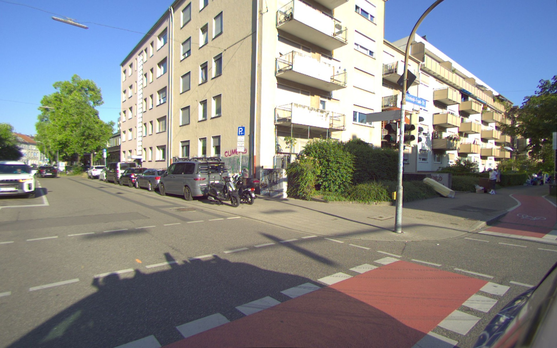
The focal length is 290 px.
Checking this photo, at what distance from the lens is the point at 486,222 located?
8942 mm

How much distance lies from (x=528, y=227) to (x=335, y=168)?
24.3 ft

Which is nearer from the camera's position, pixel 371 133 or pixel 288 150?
pixel 288 150

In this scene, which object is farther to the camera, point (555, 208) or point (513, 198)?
point (513, 198)

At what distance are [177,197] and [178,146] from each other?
11841 millimetres

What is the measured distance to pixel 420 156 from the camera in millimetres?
30712

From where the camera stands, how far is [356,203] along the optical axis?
12.2 m

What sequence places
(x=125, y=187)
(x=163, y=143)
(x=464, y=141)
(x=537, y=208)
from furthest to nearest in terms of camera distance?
1. (x=464, y=141)
2. (x=163, y=143)
3. (x=125, y=187)
4. (x=537, y=208)

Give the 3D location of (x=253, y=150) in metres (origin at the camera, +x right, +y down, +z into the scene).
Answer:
(-1.24, -1.16, 16.90)

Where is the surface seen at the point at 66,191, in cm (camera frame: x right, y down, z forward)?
(-1255, 120, 1738)

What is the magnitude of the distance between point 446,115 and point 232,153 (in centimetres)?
2596

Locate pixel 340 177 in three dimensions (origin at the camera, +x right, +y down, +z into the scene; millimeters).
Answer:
(3238, 315, 14241)

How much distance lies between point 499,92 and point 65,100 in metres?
70.1

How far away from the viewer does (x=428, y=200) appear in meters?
13.3

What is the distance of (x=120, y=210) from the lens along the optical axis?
9965mm

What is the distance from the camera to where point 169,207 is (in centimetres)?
1112

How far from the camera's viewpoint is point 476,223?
874cm

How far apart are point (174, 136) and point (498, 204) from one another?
77.7 ft

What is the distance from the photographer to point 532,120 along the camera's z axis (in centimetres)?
2478

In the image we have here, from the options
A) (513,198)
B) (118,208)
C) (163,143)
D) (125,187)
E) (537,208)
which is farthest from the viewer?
(163,143)

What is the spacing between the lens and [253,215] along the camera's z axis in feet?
31.2

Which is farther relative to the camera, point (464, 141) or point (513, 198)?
point (464, 141)

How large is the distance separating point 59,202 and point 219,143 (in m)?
10.0
